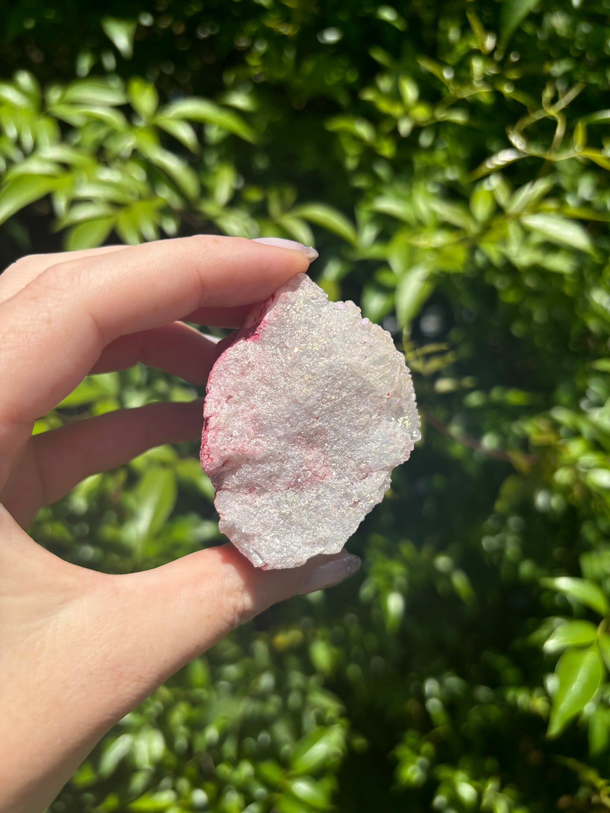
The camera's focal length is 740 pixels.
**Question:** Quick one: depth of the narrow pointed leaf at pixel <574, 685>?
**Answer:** About 32.7cm

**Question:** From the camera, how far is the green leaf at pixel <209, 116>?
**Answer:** About 37.2cm

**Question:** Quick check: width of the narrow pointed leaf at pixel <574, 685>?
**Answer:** About 1.9cm

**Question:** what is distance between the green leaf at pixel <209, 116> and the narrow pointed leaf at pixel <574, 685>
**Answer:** About 32.0cm

